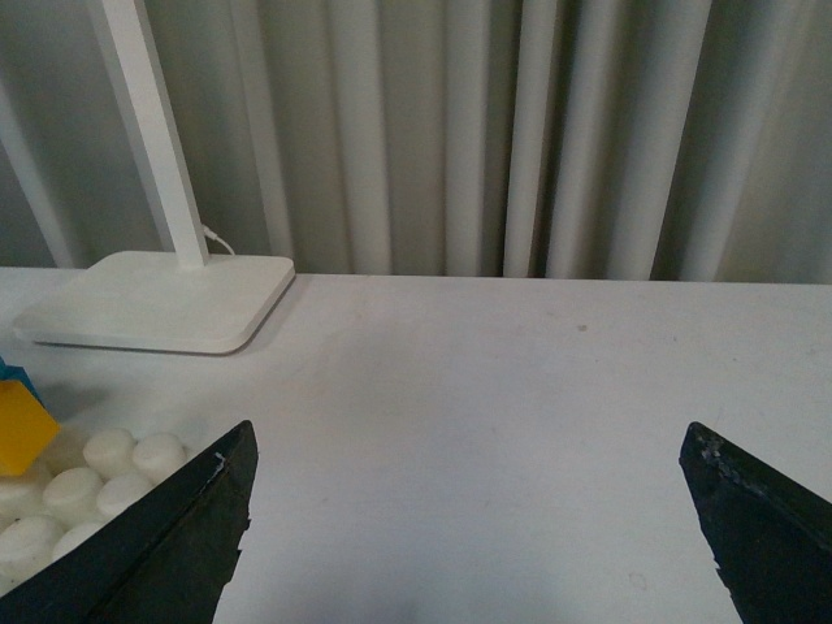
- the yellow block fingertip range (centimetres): 24
